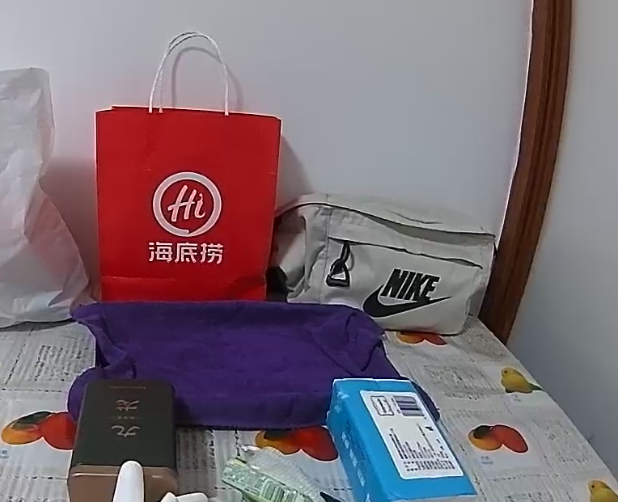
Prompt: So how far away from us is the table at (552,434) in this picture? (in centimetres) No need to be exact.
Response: about 57 cm

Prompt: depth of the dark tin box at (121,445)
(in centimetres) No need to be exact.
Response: about 32 cm

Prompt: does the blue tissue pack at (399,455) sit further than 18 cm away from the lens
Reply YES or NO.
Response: YES

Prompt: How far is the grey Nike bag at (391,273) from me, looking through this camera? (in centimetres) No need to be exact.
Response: about 71 cm

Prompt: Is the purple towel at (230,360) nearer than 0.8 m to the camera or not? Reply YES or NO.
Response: YES

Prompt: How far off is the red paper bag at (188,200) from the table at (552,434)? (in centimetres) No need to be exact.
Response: about 56 cm

